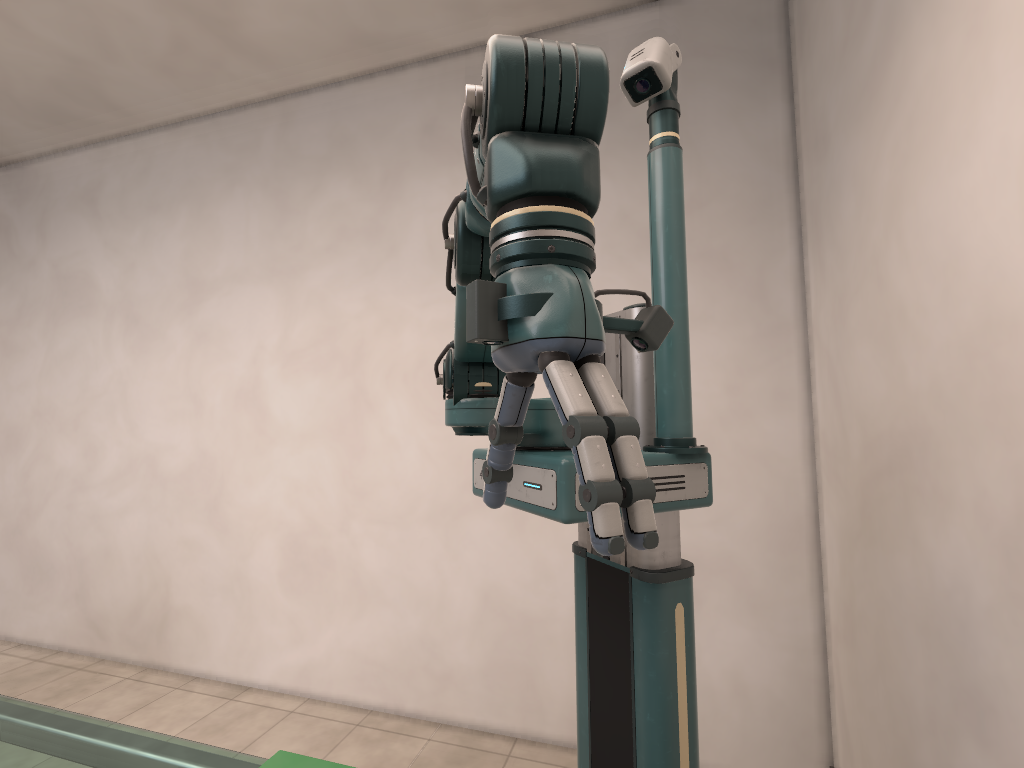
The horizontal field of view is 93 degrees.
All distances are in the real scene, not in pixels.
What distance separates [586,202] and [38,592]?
3.59 m

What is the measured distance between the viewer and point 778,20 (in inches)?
65.88

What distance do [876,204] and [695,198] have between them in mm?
718

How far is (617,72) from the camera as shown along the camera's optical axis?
1.83 metres

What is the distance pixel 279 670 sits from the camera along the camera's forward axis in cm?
205.9

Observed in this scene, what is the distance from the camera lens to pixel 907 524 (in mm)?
969

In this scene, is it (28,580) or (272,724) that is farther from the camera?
(28,580)

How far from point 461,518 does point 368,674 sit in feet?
2.46

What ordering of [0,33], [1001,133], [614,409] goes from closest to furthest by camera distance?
1. [614,409]
2. [1001,133]
3. [0,33]

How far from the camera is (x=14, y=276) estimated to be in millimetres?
2794

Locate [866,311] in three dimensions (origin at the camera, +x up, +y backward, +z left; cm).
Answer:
(16.9, -112.6, -82.6)

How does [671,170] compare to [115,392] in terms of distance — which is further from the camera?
[115,392]

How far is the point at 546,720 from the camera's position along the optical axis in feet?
5.63

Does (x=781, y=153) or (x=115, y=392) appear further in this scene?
(x=115, y=392)

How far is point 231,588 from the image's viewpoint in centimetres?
216.6

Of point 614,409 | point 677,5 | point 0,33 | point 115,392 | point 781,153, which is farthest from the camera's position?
point 115,392

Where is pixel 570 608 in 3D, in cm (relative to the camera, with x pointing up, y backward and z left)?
(-80.1, -172.3, -20.9)

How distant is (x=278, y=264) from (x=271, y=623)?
1.60 meters

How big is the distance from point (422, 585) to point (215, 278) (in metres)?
1.75

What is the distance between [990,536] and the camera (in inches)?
28.47

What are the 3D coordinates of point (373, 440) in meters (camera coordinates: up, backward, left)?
(-0.235, -2.013, 0.577)

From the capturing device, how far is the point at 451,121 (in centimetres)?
202.3

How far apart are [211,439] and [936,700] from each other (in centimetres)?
260.9
